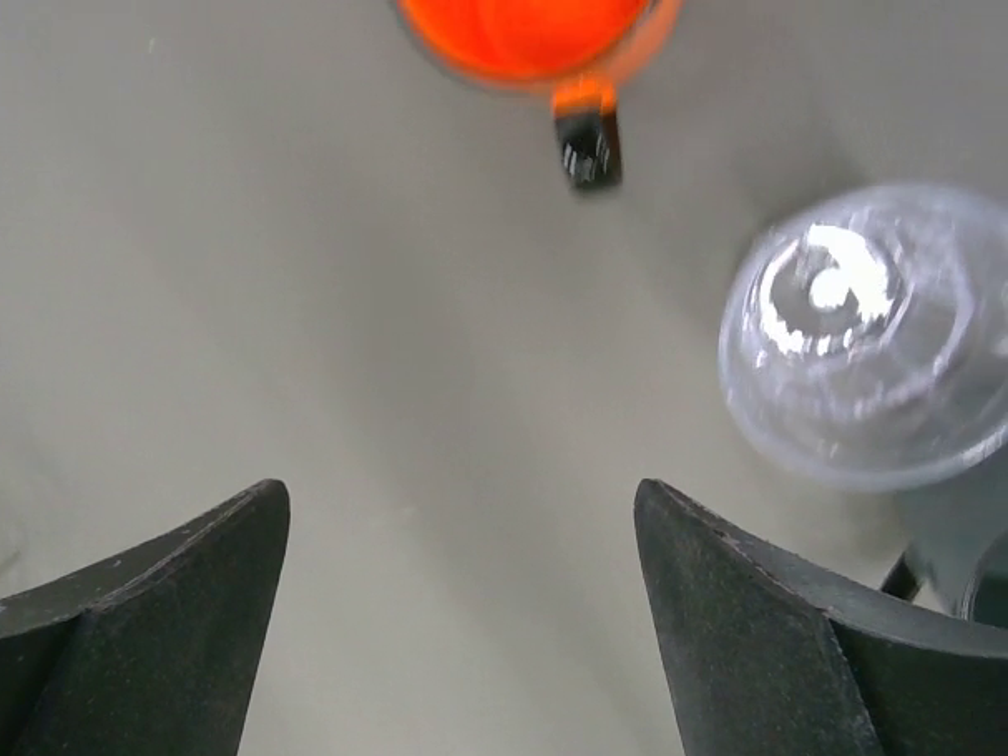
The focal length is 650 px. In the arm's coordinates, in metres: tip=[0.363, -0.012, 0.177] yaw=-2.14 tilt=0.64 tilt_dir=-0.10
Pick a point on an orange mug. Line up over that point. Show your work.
Orange mug: pixel (567, 50)
Going straight down, the gripper lands at: (577, 347)
Offset right in the image ≈ -0.010 m
Offset up in the image ≈ 0.119 m
Image right, in the arm's axes = (cos(yaw), sin(yaw)) = (cos(-2.14), sin(-2.14)) = (-0.539, -0.842)
Image up, in the arm's axes = (-sin(yaw), cos(yaw)) = (0.842, -0.539)
Move = offset right · image right + offset up · image up = -0.010 · (-0.539, -0.842) + 0.119 · (0.842, -0.539) = (0.106, -0.056) m
New position = tip + move = (0.363, -0.012) + (0.106, -0.056) = (0.469, -0.068) m
Distance to move = √(0.106² + (-0.056)²) = 0.120 m
Lined up already (within 0.02 m)? 0.120 ≥ 0.02, so no
